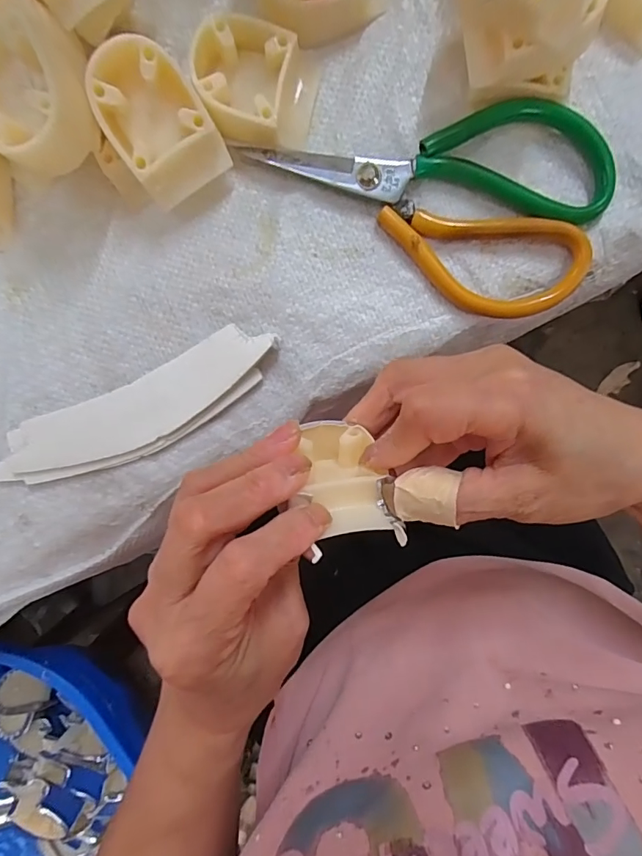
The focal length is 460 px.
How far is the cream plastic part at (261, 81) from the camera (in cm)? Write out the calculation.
Edges: (252, 16), (252, 147)
Physical span ≈ 6.6 cm
Span in the image = 147 - 16 = 131 px
Distance from the camera = focal length * physical span / span in the image = 460 * 6.6 / 131 = 23.2 cm
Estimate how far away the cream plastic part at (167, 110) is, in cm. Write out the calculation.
Edges: (102, 43), (200, 189)
Physical span ≈ 8.6 cm
Span in the image = sqrt((200 - 102)^2 + (189 - 43)^2) = 176 px
Distance from the camera = focal length * physical span / span in the image = 460 * 8.6 / 176 = 22.5 cm
